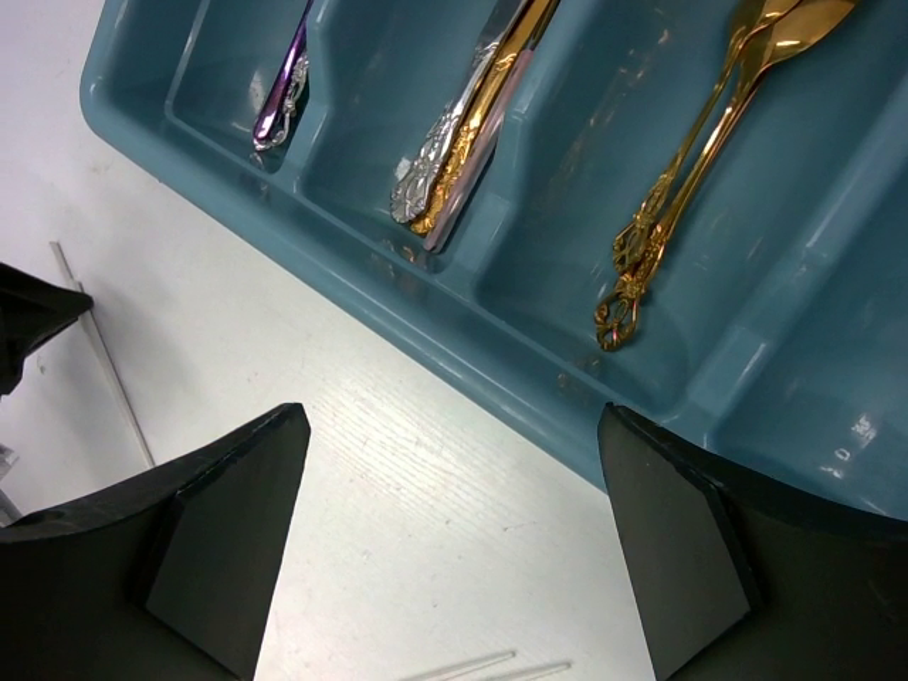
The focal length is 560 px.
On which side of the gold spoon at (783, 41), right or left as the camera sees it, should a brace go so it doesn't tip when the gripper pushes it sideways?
right
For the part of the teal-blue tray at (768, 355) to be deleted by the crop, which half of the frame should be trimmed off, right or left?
right
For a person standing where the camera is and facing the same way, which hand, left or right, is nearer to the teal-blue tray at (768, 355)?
right
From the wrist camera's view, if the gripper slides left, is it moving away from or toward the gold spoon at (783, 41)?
away from
